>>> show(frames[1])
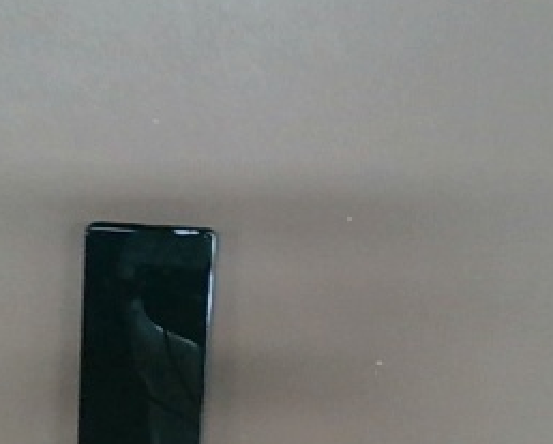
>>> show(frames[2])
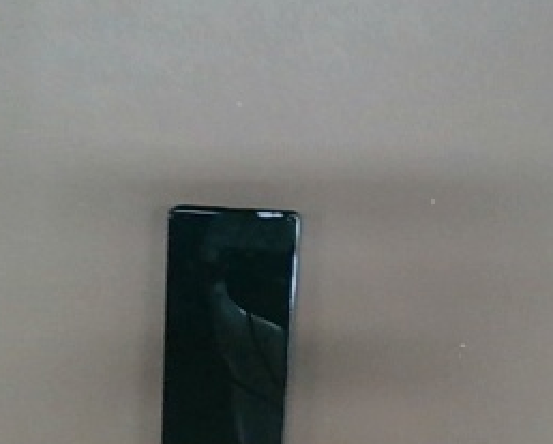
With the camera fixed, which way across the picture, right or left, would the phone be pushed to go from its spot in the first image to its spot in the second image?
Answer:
right
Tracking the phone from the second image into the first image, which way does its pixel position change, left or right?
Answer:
left
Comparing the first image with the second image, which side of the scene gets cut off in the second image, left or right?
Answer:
right
